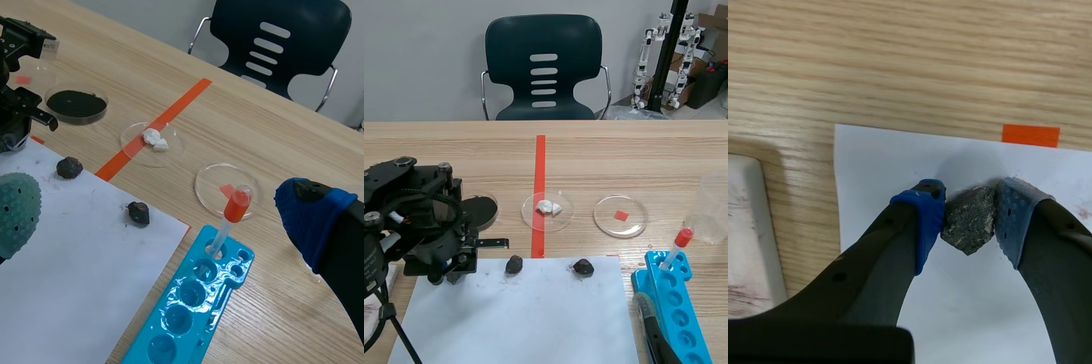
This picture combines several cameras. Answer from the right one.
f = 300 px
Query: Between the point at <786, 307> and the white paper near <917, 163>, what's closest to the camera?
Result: the point at <786, 307>
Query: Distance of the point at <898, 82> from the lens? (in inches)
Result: about 4.2 in
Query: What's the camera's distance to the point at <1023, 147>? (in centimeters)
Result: about 10.7 cm
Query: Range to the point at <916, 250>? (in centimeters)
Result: about 11.6 cm
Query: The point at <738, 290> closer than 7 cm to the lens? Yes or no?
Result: no
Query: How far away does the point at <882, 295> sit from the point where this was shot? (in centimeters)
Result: about 8.7 cm
